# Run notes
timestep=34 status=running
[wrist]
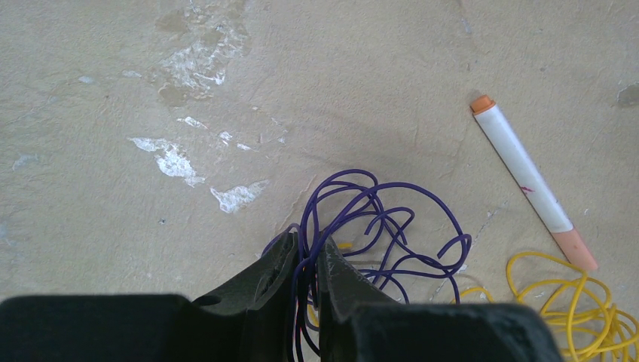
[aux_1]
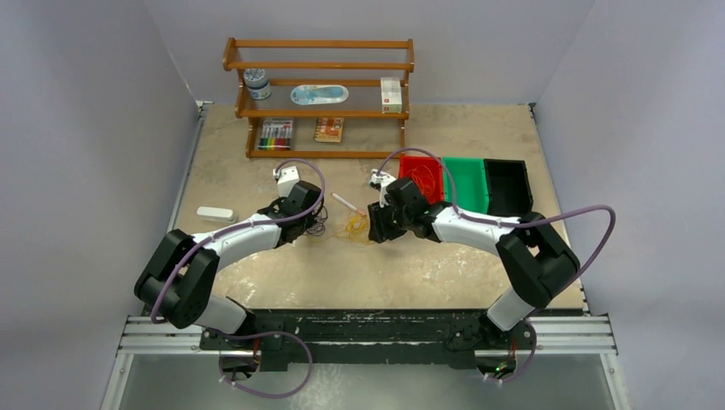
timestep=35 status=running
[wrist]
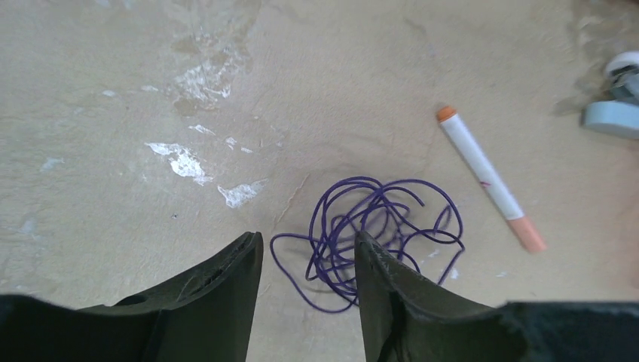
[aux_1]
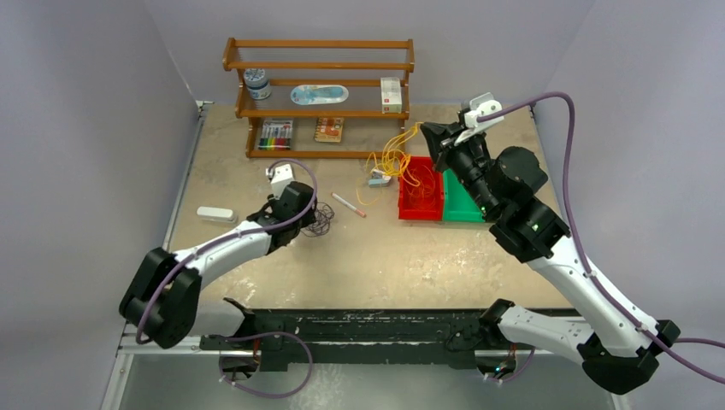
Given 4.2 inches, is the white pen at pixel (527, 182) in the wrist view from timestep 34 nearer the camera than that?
No
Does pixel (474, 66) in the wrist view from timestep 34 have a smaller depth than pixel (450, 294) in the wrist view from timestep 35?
No
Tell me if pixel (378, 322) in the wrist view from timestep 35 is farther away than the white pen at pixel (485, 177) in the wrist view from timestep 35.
No
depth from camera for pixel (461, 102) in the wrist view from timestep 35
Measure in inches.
8.9 inches
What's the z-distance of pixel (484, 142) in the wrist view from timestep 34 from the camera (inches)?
7.4 inches
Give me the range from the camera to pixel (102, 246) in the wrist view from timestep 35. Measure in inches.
7.4 inches
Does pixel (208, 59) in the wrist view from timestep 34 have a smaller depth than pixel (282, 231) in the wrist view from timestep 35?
Yes
